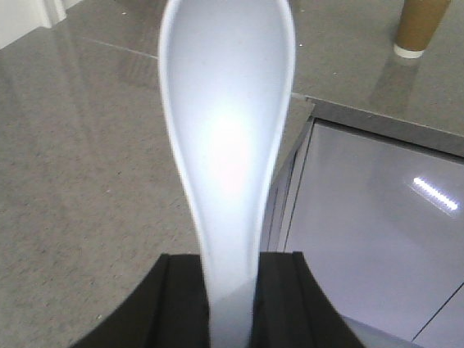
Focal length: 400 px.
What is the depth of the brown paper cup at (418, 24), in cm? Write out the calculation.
True span ≈ 7.0 cm
Endpoints: (401, 15), (433, 32)
Span in pixels = √((433 - 401)² + (32 - 15)²) = 36 px
Distance = focal length × true span / span in pixels = 400 × 7.0 / 36 = 77.8 cm
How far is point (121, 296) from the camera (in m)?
0.448
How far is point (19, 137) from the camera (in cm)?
63.1
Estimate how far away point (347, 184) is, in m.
0.828
